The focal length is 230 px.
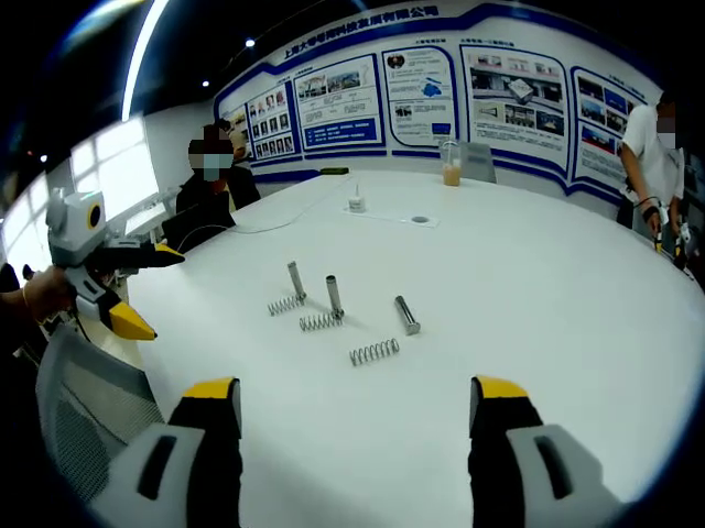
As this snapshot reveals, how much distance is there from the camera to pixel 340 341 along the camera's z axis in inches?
10.12

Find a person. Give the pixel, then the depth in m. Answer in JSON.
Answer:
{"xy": [210, 183], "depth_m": 0.820}

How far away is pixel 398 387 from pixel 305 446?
0.103 m

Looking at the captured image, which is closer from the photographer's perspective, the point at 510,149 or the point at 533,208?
the point at 533,208

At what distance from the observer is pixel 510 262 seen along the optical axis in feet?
1.139

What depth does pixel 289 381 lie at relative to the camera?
0.215 metres

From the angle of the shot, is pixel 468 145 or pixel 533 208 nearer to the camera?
pixel 533 208

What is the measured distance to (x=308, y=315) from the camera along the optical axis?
0.980ft

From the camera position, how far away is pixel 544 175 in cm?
139.3

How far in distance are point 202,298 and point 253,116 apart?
3.762 metres

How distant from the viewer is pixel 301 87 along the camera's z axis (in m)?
2.153

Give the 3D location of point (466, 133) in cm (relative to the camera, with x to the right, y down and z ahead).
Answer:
(98.2, -123.8, 162.8)

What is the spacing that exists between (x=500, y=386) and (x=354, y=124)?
105.55 inches

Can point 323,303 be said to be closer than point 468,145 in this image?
Yes

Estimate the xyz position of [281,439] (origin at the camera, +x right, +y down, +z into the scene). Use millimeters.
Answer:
(-67, 150, 160)

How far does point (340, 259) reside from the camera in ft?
1.345

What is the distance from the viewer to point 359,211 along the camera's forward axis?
587 mm

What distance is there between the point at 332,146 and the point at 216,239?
7.793 ft
